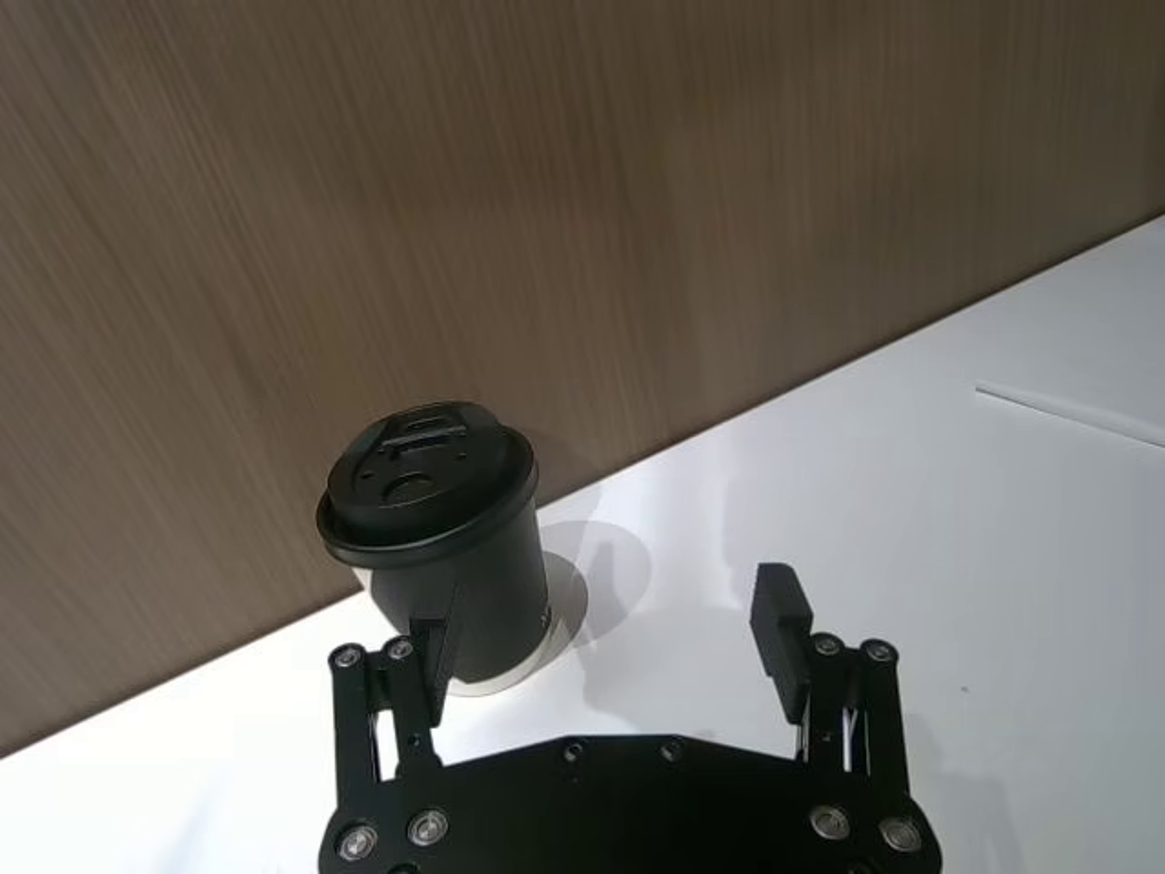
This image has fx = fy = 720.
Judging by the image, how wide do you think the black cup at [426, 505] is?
11.4 cm

